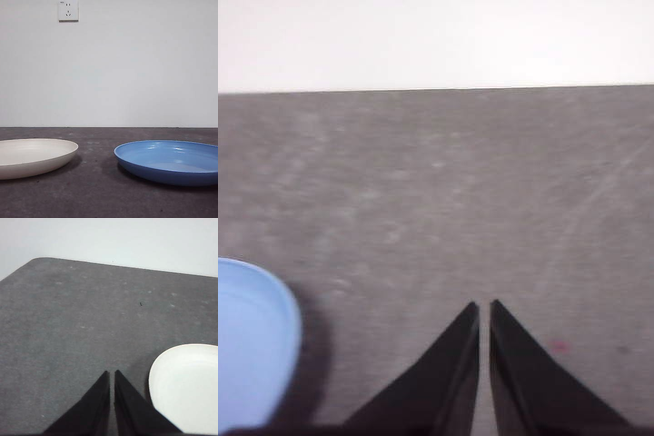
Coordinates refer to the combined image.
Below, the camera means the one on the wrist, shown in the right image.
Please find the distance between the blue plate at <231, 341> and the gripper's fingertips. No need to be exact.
8 inches

